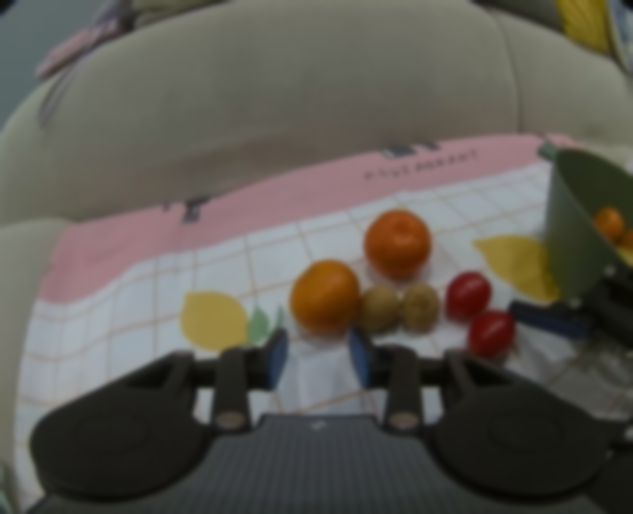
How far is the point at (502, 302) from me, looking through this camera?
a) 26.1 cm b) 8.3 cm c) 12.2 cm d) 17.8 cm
d) 17.8 cm
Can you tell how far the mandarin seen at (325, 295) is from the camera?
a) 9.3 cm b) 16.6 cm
b) 16.6 cm
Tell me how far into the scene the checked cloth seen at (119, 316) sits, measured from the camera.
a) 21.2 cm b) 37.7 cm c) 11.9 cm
a) 21.2 cm
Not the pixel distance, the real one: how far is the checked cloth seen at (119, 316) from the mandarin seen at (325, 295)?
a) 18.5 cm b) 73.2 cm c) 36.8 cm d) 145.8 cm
a) 18.5 cm
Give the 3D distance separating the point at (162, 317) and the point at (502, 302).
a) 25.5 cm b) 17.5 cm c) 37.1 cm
a) 25.5 cm
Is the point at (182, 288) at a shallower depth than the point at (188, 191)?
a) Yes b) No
a) Yes
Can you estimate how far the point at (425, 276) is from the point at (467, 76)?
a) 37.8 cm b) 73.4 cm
a) 37.8 cm
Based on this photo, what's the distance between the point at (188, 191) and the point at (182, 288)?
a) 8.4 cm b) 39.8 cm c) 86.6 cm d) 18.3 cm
d) 18.3 cm
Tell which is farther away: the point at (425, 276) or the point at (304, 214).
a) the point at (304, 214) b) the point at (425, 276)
a) the point at (304, 214)
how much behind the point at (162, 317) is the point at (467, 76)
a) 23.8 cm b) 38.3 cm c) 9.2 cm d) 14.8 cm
d) 14.8 cm
